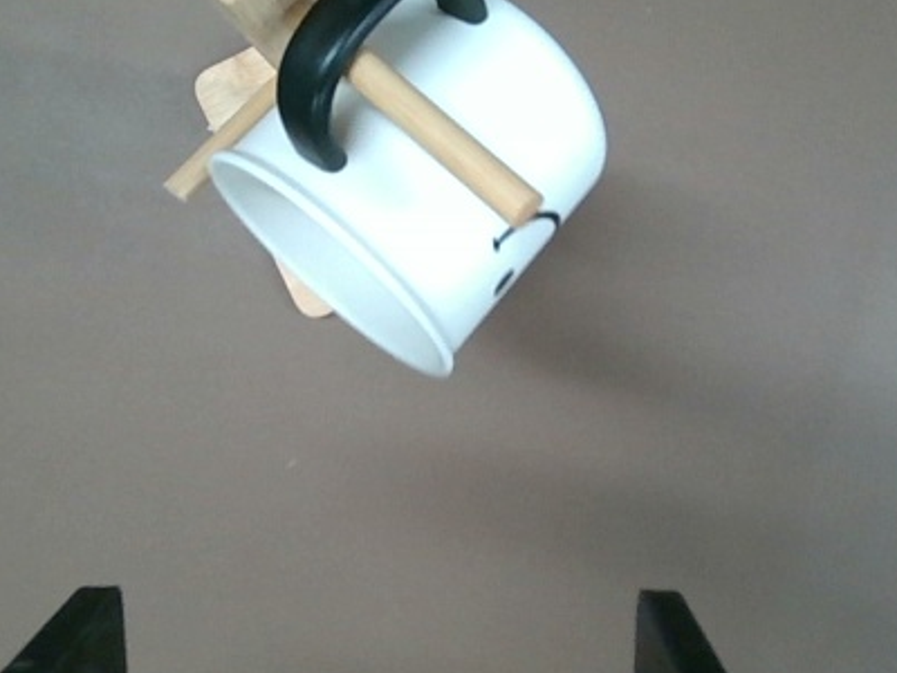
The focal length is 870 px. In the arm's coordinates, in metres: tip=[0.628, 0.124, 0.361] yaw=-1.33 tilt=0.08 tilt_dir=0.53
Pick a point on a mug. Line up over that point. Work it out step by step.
Mug: pixel (341, 196)
Going straight down, the gripper lands at: (433, 402)
Gap right in the image ≈ -0.014 m
Gap up in the image ≈ 0.090 m
Image right, in the arm's axes = (cos(yaw), sin(yaw)) = (cos(-1.33), sin(-1.33)) = (0.238, -0.971)
Image up, in the arm's axes = (-sin(yaw), cos(yaw)) = (0.971, 0.238)
Move = gap right × image right + gap up × image up = -0.014 × (0.238, -0.971) + 0.090 × (0.971, 0.238) = (0.084, 0.035) m
New position = tip + move = (0.628, 0.124) + (0.084, 0.035) = (0.712, 0.159) m
Length of the move = √(0.084² + 0.035²) = 0.091 m
Lined up already (within 0.02 m)? 0.091 ≥ 0.02, so no
